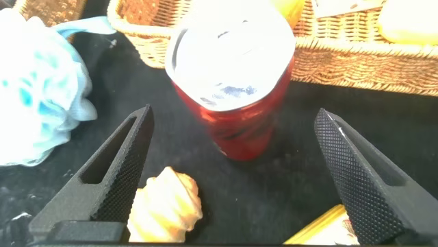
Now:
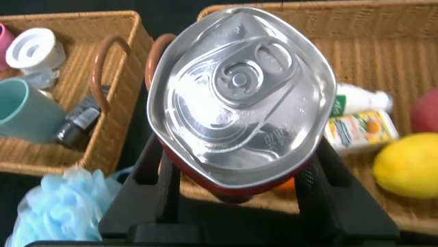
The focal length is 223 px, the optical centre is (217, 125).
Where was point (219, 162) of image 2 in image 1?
moved
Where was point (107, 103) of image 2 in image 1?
out of view
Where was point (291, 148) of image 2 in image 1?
moved
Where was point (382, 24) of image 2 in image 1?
out of view
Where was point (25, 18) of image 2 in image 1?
out of view
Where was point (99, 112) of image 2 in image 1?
out of view
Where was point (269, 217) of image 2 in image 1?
hidden
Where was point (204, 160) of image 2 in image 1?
moved
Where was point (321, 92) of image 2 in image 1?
moved
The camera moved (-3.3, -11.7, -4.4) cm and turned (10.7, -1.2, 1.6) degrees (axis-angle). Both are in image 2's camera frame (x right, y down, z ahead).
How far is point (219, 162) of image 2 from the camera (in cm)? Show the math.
Match in image 1: it moved, so can't triangulate
Depth by eye ~ 8.2 cm
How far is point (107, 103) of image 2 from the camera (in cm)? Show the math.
Match in image 1: out of view, so can't triangulate
Depth by eye ~ 31.6 cm
